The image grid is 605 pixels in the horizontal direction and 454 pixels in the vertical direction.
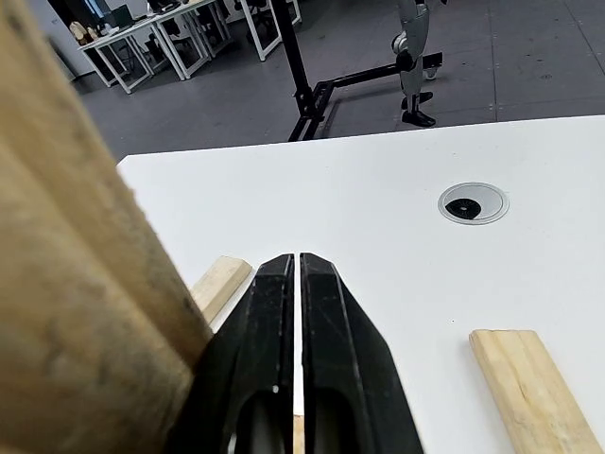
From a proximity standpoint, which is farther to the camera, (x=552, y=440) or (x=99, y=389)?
(x=552, y=440)

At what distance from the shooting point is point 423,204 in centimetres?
29.8

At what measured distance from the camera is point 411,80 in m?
1.446

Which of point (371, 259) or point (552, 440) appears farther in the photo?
point (371, 259)

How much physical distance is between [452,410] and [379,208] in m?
0.196

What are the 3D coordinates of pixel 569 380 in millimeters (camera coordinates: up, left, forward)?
(-82, -166, 174)

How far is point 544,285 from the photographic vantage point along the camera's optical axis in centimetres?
21.4

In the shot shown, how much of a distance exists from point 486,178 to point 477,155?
0.039m

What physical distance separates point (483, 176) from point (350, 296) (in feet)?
0.968

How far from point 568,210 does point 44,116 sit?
33.5 cm

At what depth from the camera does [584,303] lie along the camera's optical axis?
198 mm

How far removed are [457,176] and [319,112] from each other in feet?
5.410

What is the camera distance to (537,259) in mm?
227

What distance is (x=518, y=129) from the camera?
1.048 feet

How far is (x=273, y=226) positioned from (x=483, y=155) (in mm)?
246

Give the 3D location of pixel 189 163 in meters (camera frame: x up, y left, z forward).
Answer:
(0.154, 0.202, 0.532)

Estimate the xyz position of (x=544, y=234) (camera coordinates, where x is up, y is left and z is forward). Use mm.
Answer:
(10, -204, 239)

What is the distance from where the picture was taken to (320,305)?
0.225 ft

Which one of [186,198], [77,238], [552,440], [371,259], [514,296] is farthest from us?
[186,198]

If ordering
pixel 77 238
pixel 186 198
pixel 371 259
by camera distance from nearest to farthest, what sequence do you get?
pixel 77 238 → pixel 371 259 → pixel 186 198

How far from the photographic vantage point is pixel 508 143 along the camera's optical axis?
31.1cm

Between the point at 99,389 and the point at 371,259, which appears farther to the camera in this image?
the point at 371,259

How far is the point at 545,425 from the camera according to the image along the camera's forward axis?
15.1 centimetres
